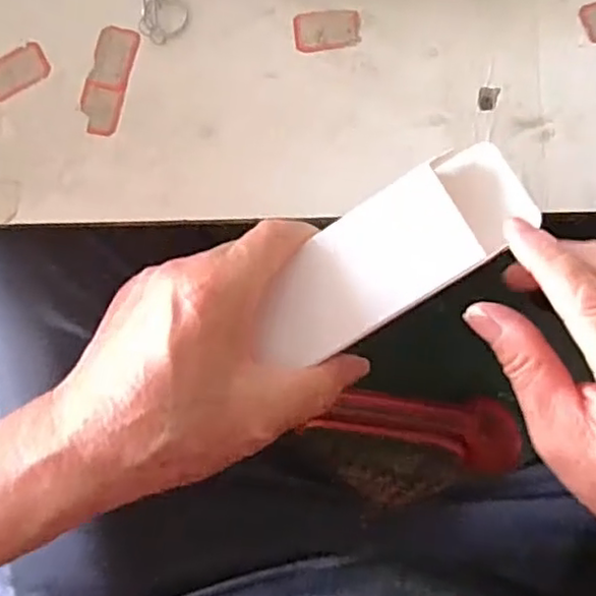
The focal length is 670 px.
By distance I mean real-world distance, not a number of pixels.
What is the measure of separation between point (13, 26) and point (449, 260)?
0.281m

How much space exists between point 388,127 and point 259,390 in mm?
157

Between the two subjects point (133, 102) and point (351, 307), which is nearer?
point (351, 307)

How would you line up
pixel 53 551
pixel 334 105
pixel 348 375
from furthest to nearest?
1. pixel 53 551
2. pixel 334 105
3. pixel 348 375

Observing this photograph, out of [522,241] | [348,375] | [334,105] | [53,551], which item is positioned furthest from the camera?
[53,551]

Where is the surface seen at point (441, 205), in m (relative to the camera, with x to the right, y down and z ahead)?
(0.064, -0.041, 0.290)

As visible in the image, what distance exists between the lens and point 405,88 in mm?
347

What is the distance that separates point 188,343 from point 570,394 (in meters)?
0.157

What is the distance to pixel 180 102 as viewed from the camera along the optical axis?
1.194ft

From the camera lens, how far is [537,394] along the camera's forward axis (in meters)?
0.277

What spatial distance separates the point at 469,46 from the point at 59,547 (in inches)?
14.26

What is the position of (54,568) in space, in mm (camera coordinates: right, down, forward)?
(-134, 148, 414)

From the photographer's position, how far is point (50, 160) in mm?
372

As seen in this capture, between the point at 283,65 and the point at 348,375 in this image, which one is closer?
the point at 348,375

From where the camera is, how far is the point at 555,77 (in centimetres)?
33.5

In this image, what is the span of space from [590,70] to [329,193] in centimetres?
15.6

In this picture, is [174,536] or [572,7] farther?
[174,536]

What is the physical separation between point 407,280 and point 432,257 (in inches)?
0.59

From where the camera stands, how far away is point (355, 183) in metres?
0.354

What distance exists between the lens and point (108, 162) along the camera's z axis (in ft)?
1.204

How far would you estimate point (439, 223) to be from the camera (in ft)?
0.950

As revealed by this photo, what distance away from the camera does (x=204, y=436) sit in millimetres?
281

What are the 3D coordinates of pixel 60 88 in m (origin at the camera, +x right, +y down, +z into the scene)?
(-0.132, -0.117, 0.372)
